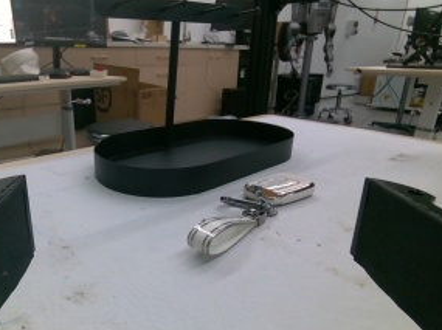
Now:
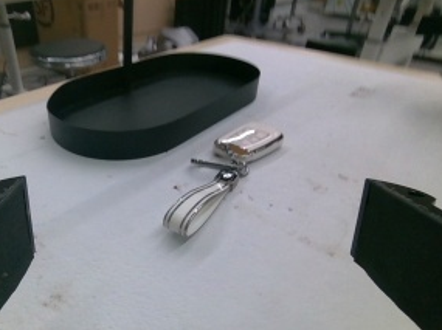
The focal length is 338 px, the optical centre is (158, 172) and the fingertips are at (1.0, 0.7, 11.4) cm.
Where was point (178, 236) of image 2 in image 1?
[202, 255]
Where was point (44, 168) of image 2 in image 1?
[84, 198]
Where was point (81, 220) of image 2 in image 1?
[111, 238]
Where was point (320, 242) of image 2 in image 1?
[348, 273]
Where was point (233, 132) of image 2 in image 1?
[263, 179]
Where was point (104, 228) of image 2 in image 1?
[132, 246]
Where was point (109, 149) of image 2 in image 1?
[144, 186]
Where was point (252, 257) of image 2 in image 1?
[274, 280]
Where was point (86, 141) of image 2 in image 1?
[124, 178]
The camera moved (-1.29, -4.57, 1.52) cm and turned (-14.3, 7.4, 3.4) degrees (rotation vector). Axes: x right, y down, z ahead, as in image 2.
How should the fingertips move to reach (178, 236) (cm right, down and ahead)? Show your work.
In image 1: (202, 255)
Lens distortion: small
Corrected for the turn = (202, 255) rotated by (14.3, -7.4, -3.4) degrees = (159, 167)
Shift in y = 167 - 236 = -69 px
Pixels from centre = 167 - 172 = -5 px
Depth = (focal length · move down - pixels from centre · move ahead) / shift = (338 · (-4.57) - (-5) · 1.52) / (-69) = (-1544.66 - (-7.6)) / (-69) = -1537.06 / (-69) = 22.3 cm
Right of the camera = (x - centre x) · depth / focal length = (178 - 158) · 22.3 / 338 = 1.3 cm
Down from the camera = (y - centre y) · depth / focal length = (236 - 172) · 22.3 / 338 = 4.2 cm
From the fingertips = (right, down, depth) - fingertips = (1.3, 4.2, 22.3) - (1.0, 0.7, 11.4) = (0.3, 3.5, 10.9) cm
Would the fingertips close on that exact spot? no
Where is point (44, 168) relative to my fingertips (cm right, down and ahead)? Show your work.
In image 1: (84, 198)
Lens distortion: small
Corrected for the turn = (84, 198) rotated by (14.3, -7.4, -3.4) degrees = (35, 118)
Shift in y = 118 - 168 = -50 px
Pixels from centre = 118 - 172 = -54 px
Depth = (focal length · move down - pixels from centre · move ahead) / shift = (338 · (-4.57) - (-54) · 1.52) / (-50) = (-1544.66 - (-82.08)) / (-50) = -1462.58 / (-50) = 29.3 cm
Right of the camera = (x - centre x) · depth / focal length = (44 - 158) · 29.3 / 338 = -9.9 cm
Down from the camera = (y - centre y) · depth / focal length = (168 - 172) · 29.3 / 338 = -0.3 cm
From the fingertips = (right, down, depth) - fingertips = (-9.9, -0.3, 29.3) - (1.0, 0.7, 11.4) = (-10.9, -1.0, 17.9) cm
Would the fingertips close on that exact spot? no
